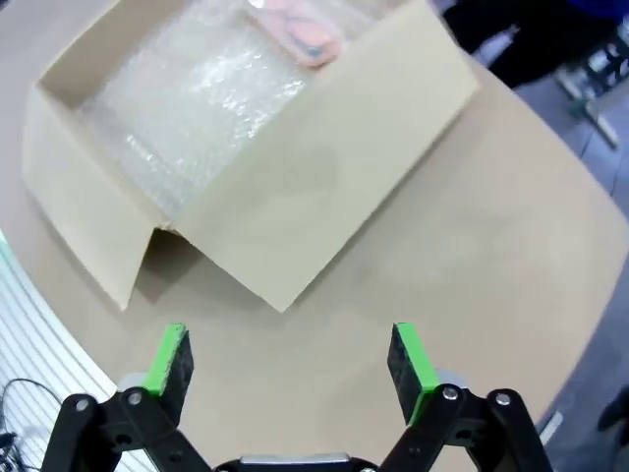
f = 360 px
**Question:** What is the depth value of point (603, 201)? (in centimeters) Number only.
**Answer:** 38.6

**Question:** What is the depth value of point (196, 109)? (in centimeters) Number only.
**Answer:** 36.7

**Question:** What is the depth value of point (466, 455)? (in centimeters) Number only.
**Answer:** 34.2

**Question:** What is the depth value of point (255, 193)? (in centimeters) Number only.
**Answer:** 28.6

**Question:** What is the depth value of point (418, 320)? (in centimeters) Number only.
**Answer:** 36.0

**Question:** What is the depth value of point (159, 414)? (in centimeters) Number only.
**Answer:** 8.1

